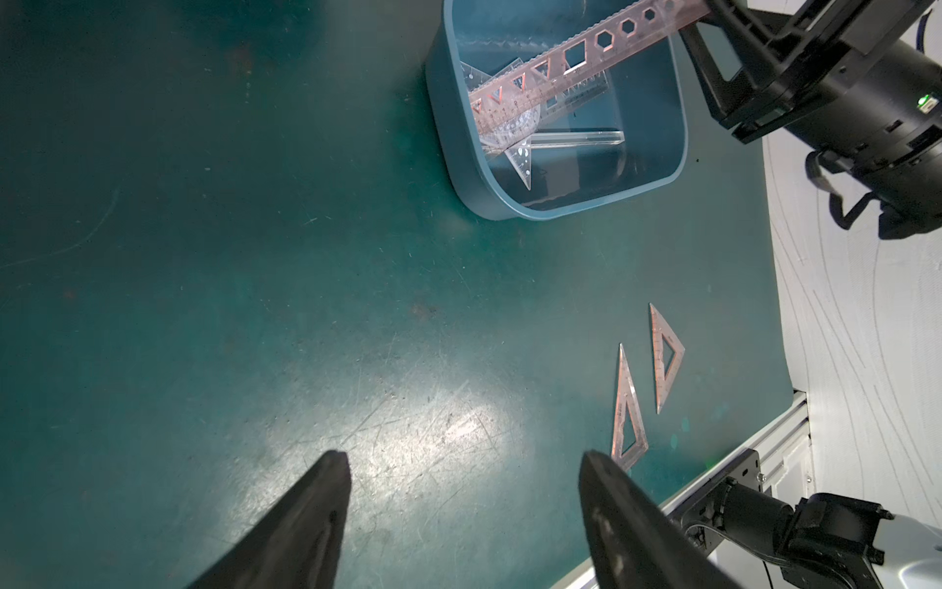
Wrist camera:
depth of the blue storage box seen at (509, 204) - 219 mm
the long reddish stencil ruler seen at (575, 62) relative offset (hand frame) - 79 mm to the right, 116 mm up and 219 mm forward
vertical error from the gripper axis to the blue storage box seen at (509, 204), wrist view - 35 mm up
